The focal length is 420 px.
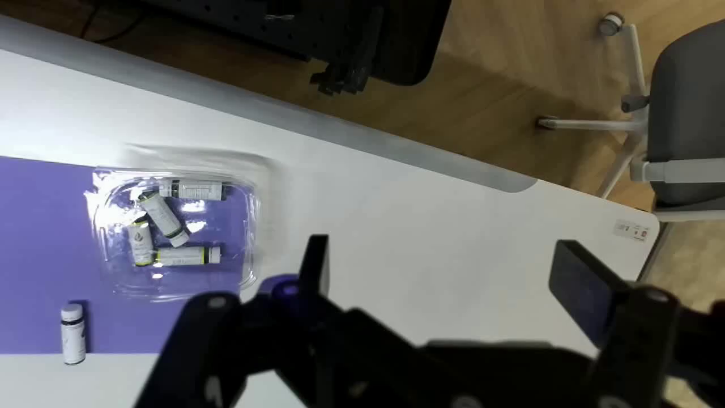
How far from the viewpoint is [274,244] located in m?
0.600

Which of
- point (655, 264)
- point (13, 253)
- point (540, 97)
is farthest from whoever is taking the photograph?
point (655, 264)

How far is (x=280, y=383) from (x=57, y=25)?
1071 mm

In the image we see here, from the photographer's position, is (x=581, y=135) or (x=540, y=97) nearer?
(x=540, y=97)

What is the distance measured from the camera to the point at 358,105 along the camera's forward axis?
141.4 cm

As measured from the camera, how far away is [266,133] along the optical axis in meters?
0.553

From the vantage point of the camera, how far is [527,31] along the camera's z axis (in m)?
1.521

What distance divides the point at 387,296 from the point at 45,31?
57.5 centimetres

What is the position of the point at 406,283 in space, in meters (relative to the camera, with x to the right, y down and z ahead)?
(0.070, 0.128, 0.689)

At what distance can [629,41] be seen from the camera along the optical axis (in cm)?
151.3

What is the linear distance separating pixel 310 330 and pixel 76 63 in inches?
20.82

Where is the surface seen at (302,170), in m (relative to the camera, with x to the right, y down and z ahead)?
(-0.087, -0.050, 0.582)

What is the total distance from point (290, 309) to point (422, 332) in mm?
664

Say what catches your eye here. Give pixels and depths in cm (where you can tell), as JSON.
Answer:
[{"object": "loose bottle", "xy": [74, 336], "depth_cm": 53.8}, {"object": "purple mat", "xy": [45, 255], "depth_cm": 51.5}, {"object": "white desk", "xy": [396, 226], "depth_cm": 65.2}, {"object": "transparent container", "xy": [249, 226]}]

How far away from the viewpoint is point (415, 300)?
0.704 m

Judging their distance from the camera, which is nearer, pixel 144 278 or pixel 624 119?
pixel 144 278

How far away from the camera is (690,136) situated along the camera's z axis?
1.040 meters

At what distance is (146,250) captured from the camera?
0.530 metres
